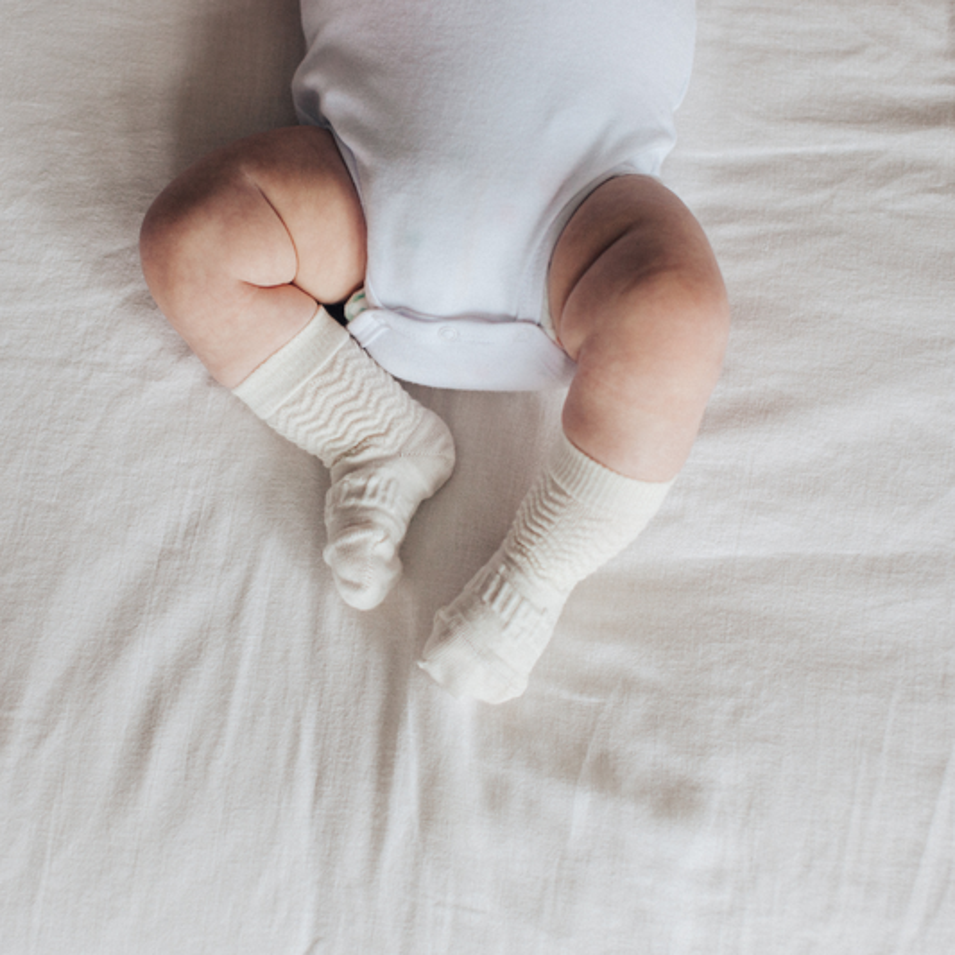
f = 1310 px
Q: How wide must the gripper open to fit around the white sock at (355, 448) (m)? Answer in a sentence.
A: The real width of the white sock at (355, 448) is roughly 0.057 metres.
Q: Estimate the camera's range to the white sock at (355, 448). Answer in m. Answer in a sentence.
A: In this image, the depth of the white sock at (355, 448) is roughly 0.618 metres.
